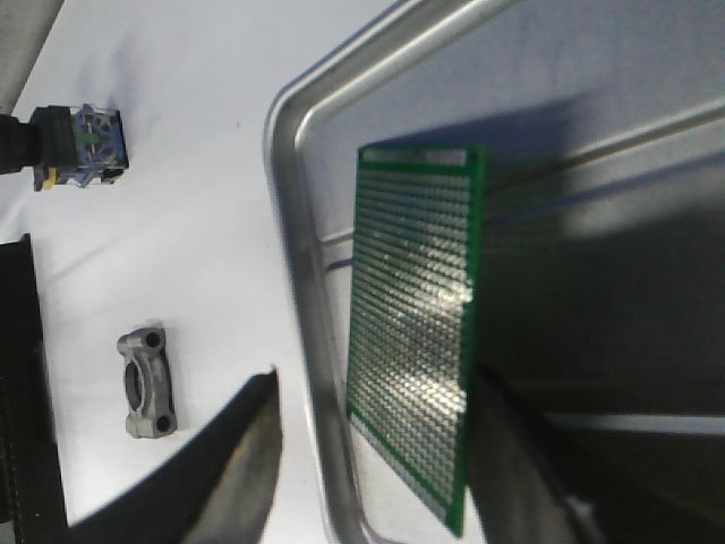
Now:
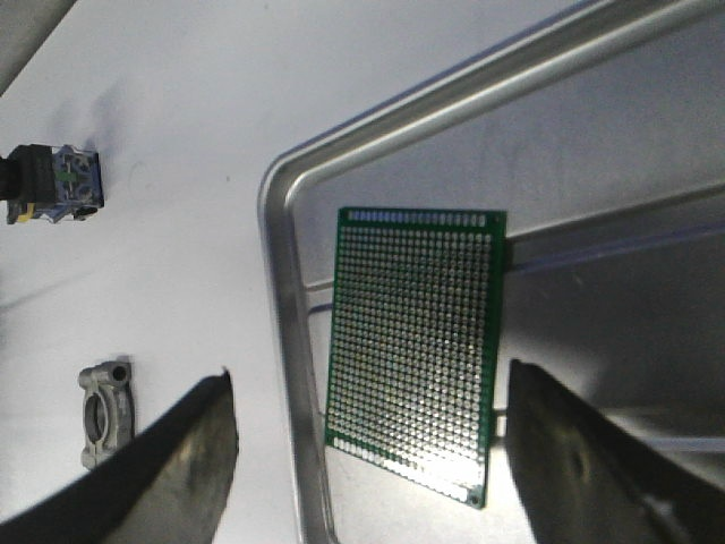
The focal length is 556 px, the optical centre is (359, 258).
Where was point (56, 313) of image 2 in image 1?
[97, 280]
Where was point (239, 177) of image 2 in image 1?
[249, 121]
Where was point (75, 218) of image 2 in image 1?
[102, 181]
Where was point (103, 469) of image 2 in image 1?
on the gripper
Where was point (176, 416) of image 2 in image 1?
on the gripper
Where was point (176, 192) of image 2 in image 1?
[190, 145]
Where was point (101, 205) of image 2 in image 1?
[126, 166]
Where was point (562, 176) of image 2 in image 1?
[621, 73]
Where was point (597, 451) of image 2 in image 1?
on the gripper
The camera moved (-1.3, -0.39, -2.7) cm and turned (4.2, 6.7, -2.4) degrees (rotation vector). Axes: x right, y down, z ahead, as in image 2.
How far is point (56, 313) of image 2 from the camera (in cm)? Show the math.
In image 1: (97, 280)
Lens distortion: small
Without the rotation = (97, 280) rotated by (-4.2, -6.7, 2.4) degrees = (9, 311)
Shift in x = 9 - 56 = -47 px
Pixels from centre = 9 - 359 = -350 px
Depth = (focal length · move right - pixels from centre · move ahead) / shift = (556 · (-1.3) - (-350) · (-2.7)) / (-47) = (-722.8 - 945) / (-47) = -1667.8 / (-47) = 35.5 cm
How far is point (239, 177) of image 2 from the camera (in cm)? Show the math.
In image 1: (249, 121)
Lens distortion: small
Without the rotation = (249, 121) rotated by (-4.2, -6.7, 2.4) degrees = (187, 154)
Shift in x = 187 - 239 = -52 px
Pixels from centre = 187 - 359 = -172 px
Depth = (focal length · move right - pixels from centre · move ahead) / shift = (556 · (-1.3) - (-172) · (-2.7)) / (-52) = (-722.8 - 464.4) / (-52) = -1187.2 / (-52) = 22.8 cm
